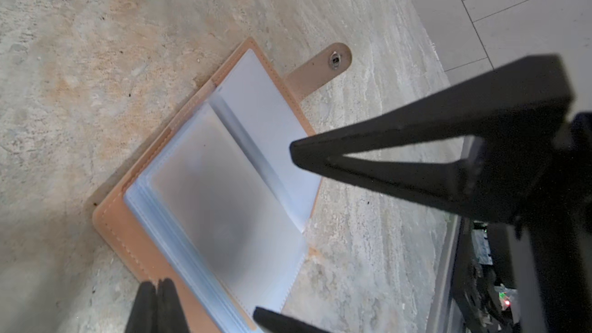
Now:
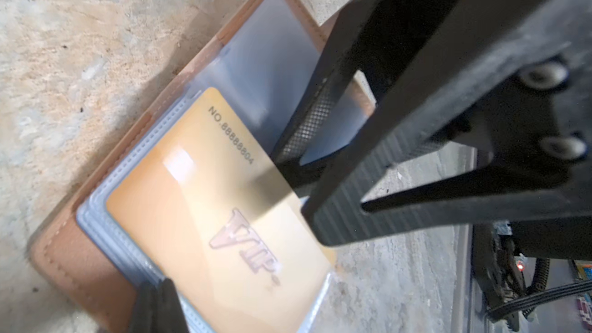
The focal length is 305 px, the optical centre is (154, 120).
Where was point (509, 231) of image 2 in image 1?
[490, 261]
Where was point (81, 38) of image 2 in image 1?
[132, 47]
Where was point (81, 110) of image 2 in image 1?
[129, 95]
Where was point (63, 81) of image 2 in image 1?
[119, 74]
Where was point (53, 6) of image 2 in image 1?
[115, 24]
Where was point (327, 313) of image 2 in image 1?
[305, 284]
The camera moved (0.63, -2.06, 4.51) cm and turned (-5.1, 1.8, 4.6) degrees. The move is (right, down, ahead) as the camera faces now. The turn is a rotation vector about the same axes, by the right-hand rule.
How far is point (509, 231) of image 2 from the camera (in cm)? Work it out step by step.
In image 1: (490, 261)
Lens distortion: small, but non-square pixels can throw off triangulation
Estimated depth ≈ 30.6 cm
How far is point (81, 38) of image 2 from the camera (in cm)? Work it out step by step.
In image 1: (132, 47)
Lens distortion: small
Corrected for the turn = (132, 47) rotated by (5.1, -1.8, -4.6) degrees = (115, 20)
Disparity in x = 115 - 81 = 34 px
Pixels from centre = 115 - 154 = -39 px
Depth = (focal length · move right - pixels from centre · move ahead) / disparity = (305 · 0.63 - (-39) · 4.51) / 34 = (192.15 - (-175.89)) / 34 = 368.04 / 34 = 10.8 cm
